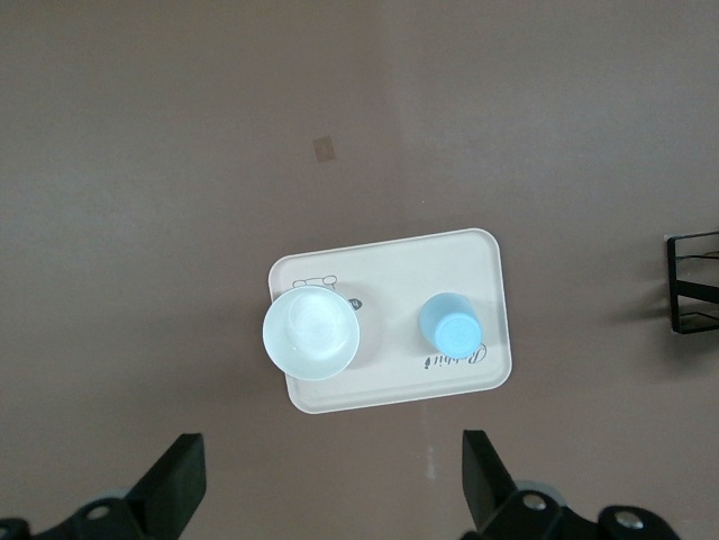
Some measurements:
The white bowl seen at <310, 329> sits, compared with the light blue cup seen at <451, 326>, to the left in the photo.
camera-frame move from the tray seen at <385, 278> to the light blue cup seen at <451, 326>: 3 inches to the right, 2 inches down and 3 inches back
